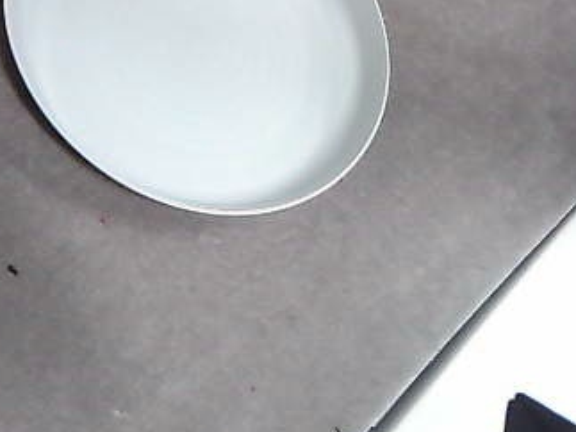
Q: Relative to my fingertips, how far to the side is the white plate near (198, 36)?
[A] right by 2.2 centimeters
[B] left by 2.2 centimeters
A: [B] left by 2.2 centimeters
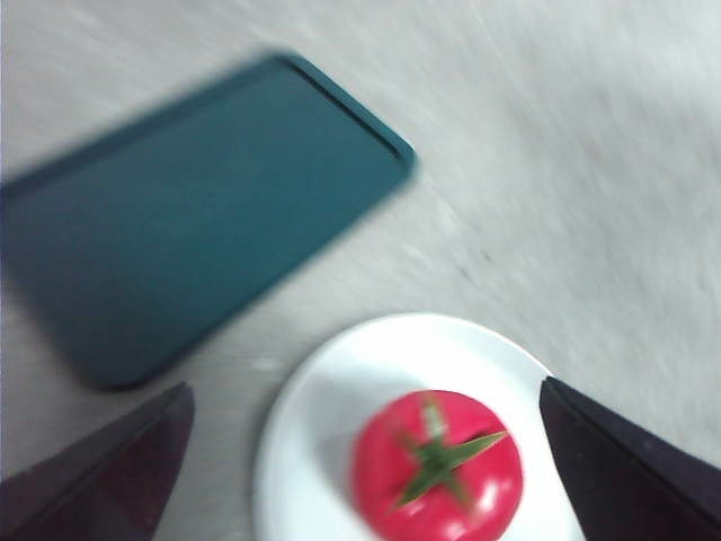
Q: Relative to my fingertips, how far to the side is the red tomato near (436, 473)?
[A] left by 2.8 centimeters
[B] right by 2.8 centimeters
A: [B] right by 2.8 centimeters
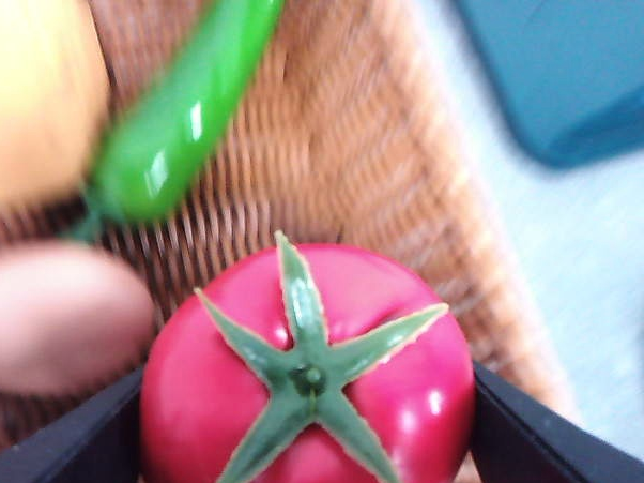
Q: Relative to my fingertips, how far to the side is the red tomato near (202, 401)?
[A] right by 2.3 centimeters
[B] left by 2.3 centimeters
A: [B] left by 2.3 centimeters
